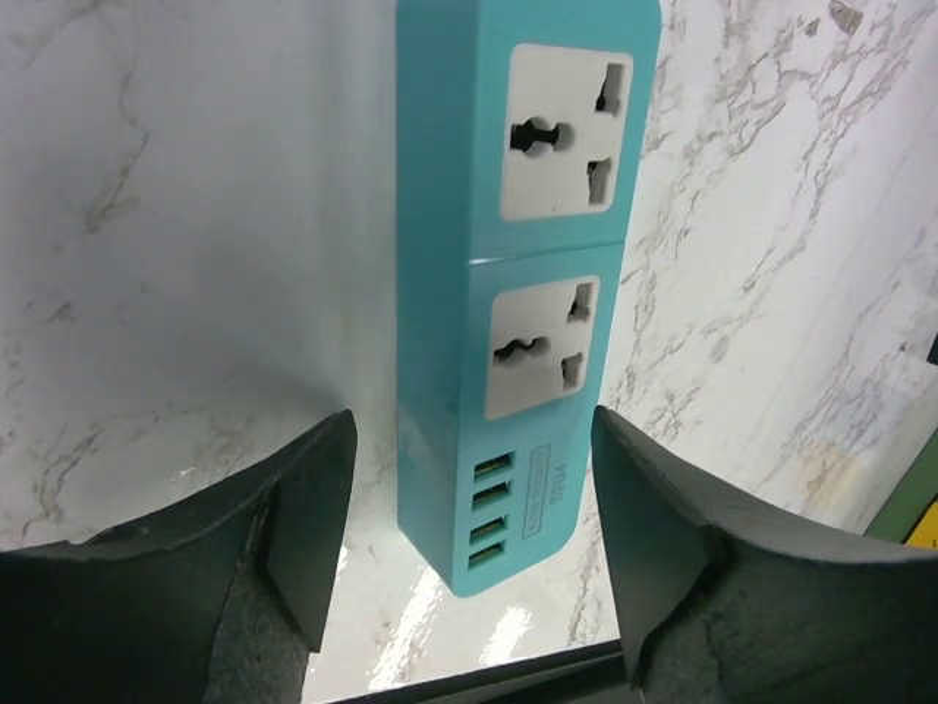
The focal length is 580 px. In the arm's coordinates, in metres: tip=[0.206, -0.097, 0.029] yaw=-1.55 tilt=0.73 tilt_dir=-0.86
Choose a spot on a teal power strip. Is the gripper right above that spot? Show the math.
Teal power strip: at (441, 294)
Going straight down, the gripper lands at: (470, 426)
Gap right in the picture ≈ -0.007 m
Gap up in the picture ≈ 0.037 m
Picture right, in the arm's axes = (cos(yaw), sin(yaw)) = (cos(-1.55), sin(-1.55)) = (0.021, -1.000)
Picture up, in the arm's axes = (-sin(yaw), cos(yaw)) = (1.000, 0.021)
Move = gap right × picture right + gap up × picture up = -0.007 × (0.021, -1.000) + 0.037 × (1.000, 0.021) = (0.037, 0.008) m
Target = tip + move = (0.206, -0.097) + (0.037, 0.008) = (0.243, -0.089) m
Length of the move = √(0.037² + 0.008²) = 0.038 m
Lined up (within 0.02 m)? 0.038 ≥ 0.02, so no
